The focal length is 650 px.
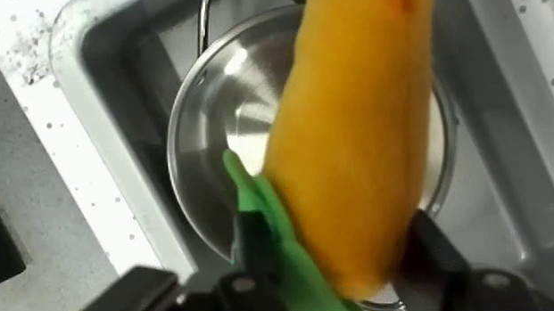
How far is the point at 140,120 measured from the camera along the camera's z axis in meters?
0.30

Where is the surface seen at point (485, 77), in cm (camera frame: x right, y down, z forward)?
(8.6, -3.2, 28.1)

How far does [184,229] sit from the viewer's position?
29.7 centimetres

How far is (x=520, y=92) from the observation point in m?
0.28

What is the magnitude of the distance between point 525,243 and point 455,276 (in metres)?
0.20

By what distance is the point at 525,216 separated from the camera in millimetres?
302

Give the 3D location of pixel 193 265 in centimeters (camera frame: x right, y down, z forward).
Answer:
(-3.8, 5.0, 29.5)

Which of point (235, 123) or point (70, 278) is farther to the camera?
point (70, 278)

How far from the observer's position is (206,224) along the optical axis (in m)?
0.30

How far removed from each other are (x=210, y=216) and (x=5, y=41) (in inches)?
4.75

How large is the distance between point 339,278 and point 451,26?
0.17 metres

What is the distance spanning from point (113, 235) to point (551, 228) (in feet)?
0.64

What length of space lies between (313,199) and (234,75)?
0.15 metres

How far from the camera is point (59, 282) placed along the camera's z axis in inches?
35.74

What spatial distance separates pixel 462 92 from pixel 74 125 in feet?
0.57

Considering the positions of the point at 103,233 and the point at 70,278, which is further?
the point at 70,278

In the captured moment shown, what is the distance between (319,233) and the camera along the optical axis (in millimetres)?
148

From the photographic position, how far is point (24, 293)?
35.87 inches

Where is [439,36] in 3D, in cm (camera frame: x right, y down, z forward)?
(6.9, -5.1, 28.9)

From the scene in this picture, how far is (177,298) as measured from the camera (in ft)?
0.40

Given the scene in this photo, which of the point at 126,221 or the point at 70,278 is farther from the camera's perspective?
the point at 70,278
